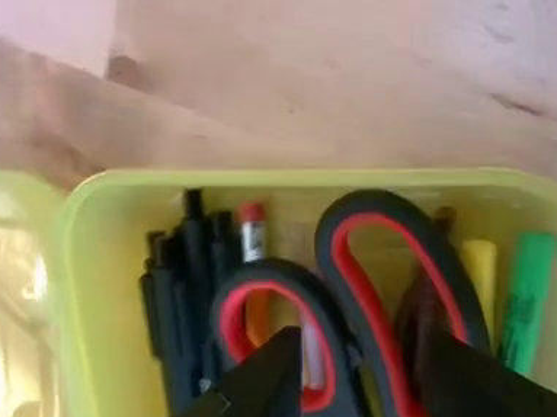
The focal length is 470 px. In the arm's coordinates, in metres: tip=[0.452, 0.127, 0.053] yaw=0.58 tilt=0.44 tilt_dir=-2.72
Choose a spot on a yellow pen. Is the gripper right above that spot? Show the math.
Yellow pen: at (479, 276)
Spot straight below the gripper: (382, 325)
Gap right in the picture ~ 0.021 m
Gap up in the picture ~ 0.012 m
Picture right, in the arm's axes = (cos(yaw), sin(yaw)) = (cos(0.58), sin(0.58)) = (0.836, 0.548)
Picture up, in the arm's axes = (-sin(yaw), cos(yaw)) = (-0.548, 0.836)
Move = gap right * picture right + gap up * picture up = 0.021 * (0.836, 0.548) + 0.012 * (-0.548, 0.836) = (0.011, 0.022) m
New position = tip + move = (0.452, 0.127) + (0.011, 0.022) = (0.463, 0.149) m
Length of the move = sqrt(0.011**2 + 0.022**2) = 0.025 m
Lined up (within 0.02 m)? 0.025 >= 0.02, so no
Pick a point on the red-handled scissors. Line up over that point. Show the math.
Red-handled scissors: at (352, 284)
Spot straight below the gripper: (382, 325)
Gap right in the picture ~ -0.009 m
Gap up in the picture ~ 0.010 m
Picture right, in the arm's axes = (cos(yaw), sin(yaw)) = (cos(0.58), sin(0.58)) = (0.836, 0.548)
Picture up, in the arm's axes = (-sin(yaw), cos(yaw)) = (-0.548, 0.836)
Move = gap right * picture right + gap up * picture up = -0.009 * (0.836, 0.548) + 0.010 * (-0.548, 0.836) = (-0.013, 0.003) m
New position = tip + move = (0.452, 0.127) + (-0.013, 0.003) = (0.439, 0.130) m
Length of the move = sqrt((-0.013)**2 + 0.003**2) = 0.013 m
Lined up already (within 0.02 m)? 0.013 < 0.02, so yes
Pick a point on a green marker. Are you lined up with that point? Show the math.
Green marker: at (525, 291)
Spot straight below the gripper: (382, 325)
Gap right in the picture ~ 0.033 m
Gap up in the picture ~ 0.008 m
Picture right, in the arm's axes = (cos(yaw), sin(yaw)) = (cos(0.58), sin(0.58)) = (0.836, 0.548)
Picture up, in the arm's axes = (-sin(yaw), cos(yaw)) = (-0.548, 0.836)
Move = gap right * picture right + gap up * picture up = 0.033 * (0.836, 0.548) + 0.008 * (-0.548, 0.836) = (0.023, 0.025) m
New position = tip + move = (0.452, 0.127) + (0.023, 0.025) = (0.475, 0.152) m
Length of the move = sqrt(0.023**2 + 0.025**2) = 0.034 m
Lined up (within 0.02 m)? 0.034 >= 0.02, so no
